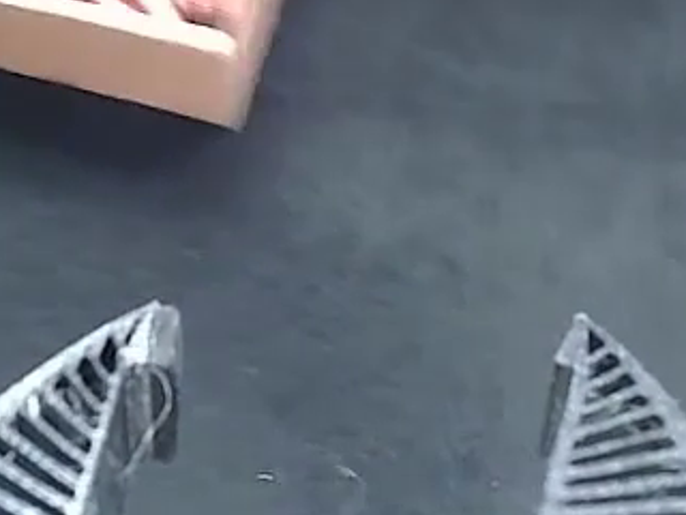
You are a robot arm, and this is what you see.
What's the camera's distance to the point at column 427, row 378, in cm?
26.1 cm.
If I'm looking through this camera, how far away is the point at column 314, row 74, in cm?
29.3 cm.
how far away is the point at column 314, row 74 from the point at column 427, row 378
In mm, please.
97 mm.
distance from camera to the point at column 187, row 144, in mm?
281 mm.
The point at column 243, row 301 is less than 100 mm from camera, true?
Nope.
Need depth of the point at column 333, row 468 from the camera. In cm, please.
25.0 cm.
